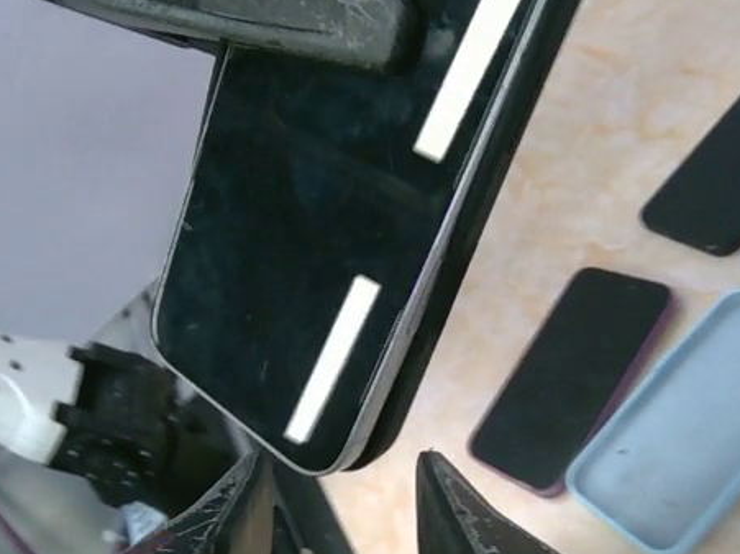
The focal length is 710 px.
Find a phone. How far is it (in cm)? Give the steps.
Location: (593, 340)
Endpoints: (509, 475), (633, 277)
Size in the image = √((633 - 509)² + (475 - 277)²) = 234 px
True size ≈ 14.5 cm
Distance from the camera = focal length · true size / size in the image = 710 · 14.5 / 234 = 44.0 cm
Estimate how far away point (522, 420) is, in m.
0.431
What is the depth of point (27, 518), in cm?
68.3
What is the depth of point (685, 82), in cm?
50.6
